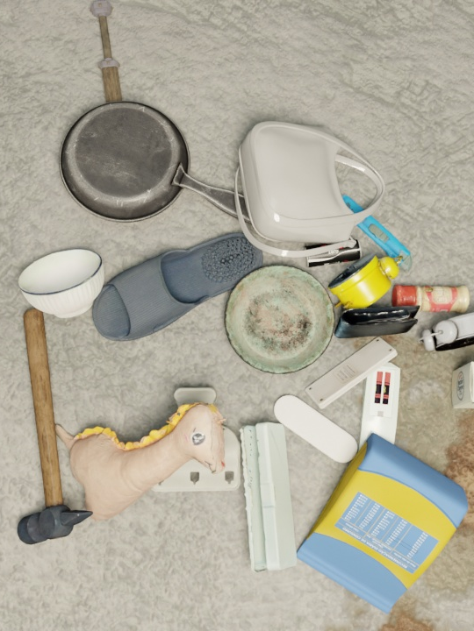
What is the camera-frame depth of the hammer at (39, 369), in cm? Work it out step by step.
Edge pixels: (40, 311), (31, 543)
Real size across the line of sight ≈ 32.1 cm
Apparent size = √((40 − 31)² + (543 − 311)²) = 232 px
Focal length ≈ 810 px
Distance from the camera = focal length × real size / apparent size = 810 × 32.1 / 232 = 112.1 cm
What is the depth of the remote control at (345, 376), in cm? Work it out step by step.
Edge pixels: (312, 400), (390, 344)
Real size across the line of sight ≈ 13.8 cm
Apparent size = √((390 − 312)² + (400 − 344)²) = 96 px
Distance from the camera = focal length × real size / apparent size = 810 × 13.8 / 96 = 116.4 cm
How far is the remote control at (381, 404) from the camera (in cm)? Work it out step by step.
Edge pixels: (391, 362), (383, 438)
Real size across the line of sight ≈ 11.0 cm
Apparent size = √((391 − 383)² + (438 − 362)²) = 76 px
Distance from the camera = focal length × real size / apparent size = 810 × 11.0 / 76 = 117.2 cm
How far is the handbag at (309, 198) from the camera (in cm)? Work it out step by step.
Edge pixels: (235, 190), (385, 190)
Real size across the line of sight ≈ 21.7 cm
Apparent size = 385 − 235 = 150 px
Distance from the camera = focal length × real size / apparent size = 810 × 21.7 / 150 = 117.2 cm
